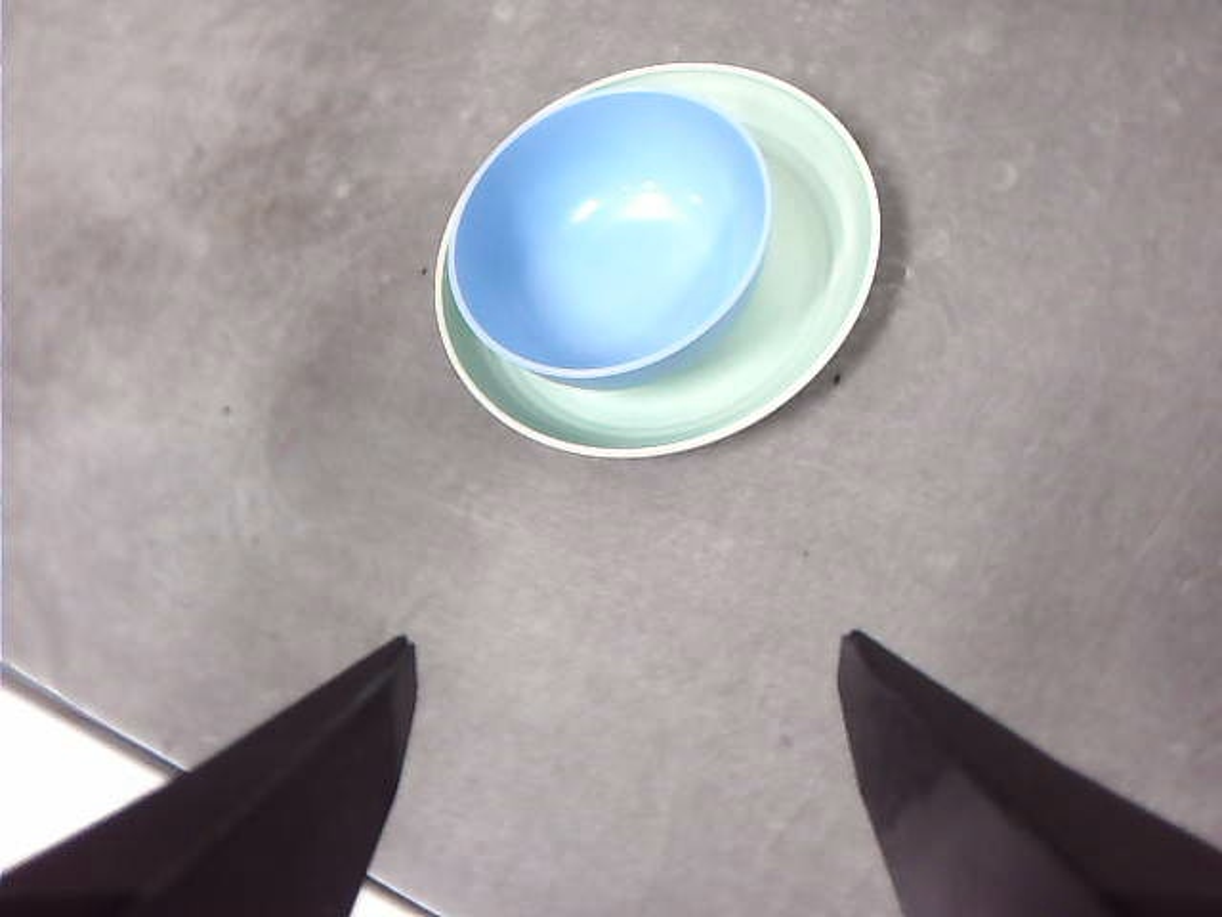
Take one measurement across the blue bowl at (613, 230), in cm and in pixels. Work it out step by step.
Actual span ≈ 13.9 cm
Edge pixels: (483, 339), (738, 127)
Span in the image = √((738 - 483)² + (339 - 127)²) = 332 px
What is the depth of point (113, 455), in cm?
44.6
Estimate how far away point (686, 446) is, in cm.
34.5
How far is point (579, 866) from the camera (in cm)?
32.0
